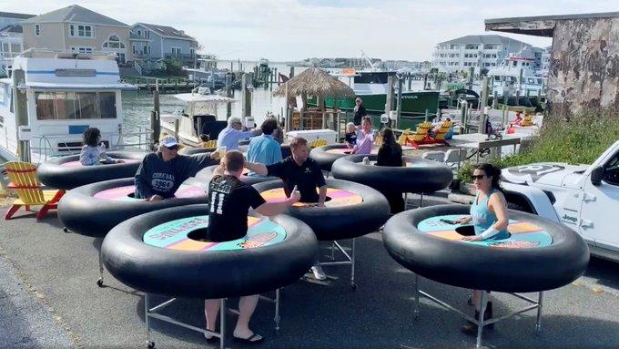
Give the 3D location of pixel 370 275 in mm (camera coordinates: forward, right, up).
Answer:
(6547, 737, -1230)

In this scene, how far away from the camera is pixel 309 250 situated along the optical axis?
466 cm

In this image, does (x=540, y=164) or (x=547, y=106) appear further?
(x=547, y=106)

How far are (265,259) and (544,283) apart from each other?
2.29 metres

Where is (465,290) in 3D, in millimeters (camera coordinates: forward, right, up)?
(6168, 1790, -1326)

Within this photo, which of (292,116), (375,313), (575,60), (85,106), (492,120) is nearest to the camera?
(375,313)

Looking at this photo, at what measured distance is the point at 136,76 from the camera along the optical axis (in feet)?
206

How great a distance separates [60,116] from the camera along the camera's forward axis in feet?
45.1

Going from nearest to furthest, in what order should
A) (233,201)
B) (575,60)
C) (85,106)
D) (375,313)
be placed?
(233,201) < (375,313) < (575,60) < (85,106)

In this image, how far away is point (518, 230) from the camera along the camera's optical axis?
541 centimetres

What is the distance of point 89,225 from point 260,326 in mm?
2173

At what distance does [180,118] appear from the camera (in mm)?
23109

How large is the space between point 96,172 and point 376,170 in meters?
4.16

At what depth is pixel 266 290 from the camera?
4.28m

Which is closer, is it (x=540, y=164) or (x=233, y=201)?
(x=233, y=201)

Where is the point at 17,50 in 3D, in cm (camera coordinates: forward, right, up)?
(6681, -3624, 1538)

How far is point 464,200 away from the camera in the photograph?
31.2 feet

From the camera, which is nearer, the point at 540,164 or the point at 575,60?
the point at 540,164

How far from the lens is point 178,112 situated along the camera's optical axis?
28625mm

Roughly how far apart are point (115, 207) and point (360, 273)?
2954 mm

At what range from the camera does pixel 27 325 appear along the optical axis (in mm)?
5047

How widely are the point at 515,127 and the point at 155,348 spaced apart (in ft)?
74.6

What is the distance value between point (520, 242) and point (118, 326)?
3851mm
